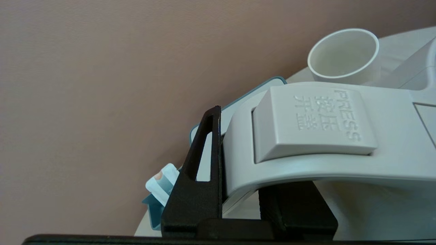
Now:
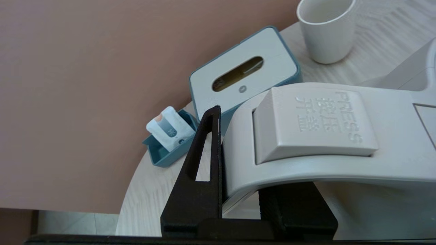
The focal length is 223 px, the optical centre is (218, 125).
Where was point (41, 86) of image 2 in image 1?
[32, 151]
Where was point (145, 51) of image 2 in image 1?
[141, 108]
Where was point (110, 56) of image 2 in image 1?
[103, 116]
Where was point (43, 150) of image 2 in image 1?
[38, 211]
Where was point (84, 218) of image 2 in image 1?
out of view
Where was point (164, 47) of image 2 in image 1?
[162, 102]
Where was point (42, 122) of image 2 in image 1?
[35, 184]
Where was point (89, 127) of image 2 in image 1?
[86, 186]
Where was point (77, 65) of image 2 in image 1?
[69, 127]
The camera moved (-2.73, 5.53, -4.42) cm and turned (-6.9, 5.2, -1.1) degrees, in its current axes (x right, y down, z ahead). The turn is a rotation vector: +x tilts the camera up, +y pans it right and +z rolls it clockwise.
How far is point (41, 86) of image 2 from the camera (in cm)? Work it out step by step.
Same point in image 1: (32, 151)
Lens distortion: small
Corrected for the turn = (32, 151) rotated by (6.9, -5.2, 1.1) degrees = (-4, 121)
Shift in x = -4 - 41 = -45 px
Pixels from centre = -4 - 218 = -222 px
Depth = (focal length · move right - pixels from centre · move ahead) / shift = (223 · (-2.73) - (-222) · (-4.42)) / (-45) = (-608.79 - 981.24) / (-45) = -1590.03 / (-45) = 35.3 cm
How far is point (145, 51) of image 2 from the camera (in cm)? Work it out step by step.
Same point in image 1: (141, 108)
Lens distortion: small
Corrected for the turn = (141, 108) rotated by (6.9, -5.2, 1.1) degrees = (117, 78)
Shift in x = 117 - 145 = -28 px
Pixels from centre = 117 - 218 = -101 px
Depth = (focal length · move right - pixels from centre · move ahead) / shift = (223 · (-2.73) - (-101) · (-4.42)) / (-28) = (-608.79 - 446.42) / (-28) = -1055.21 / (-28) = 37.7 cm
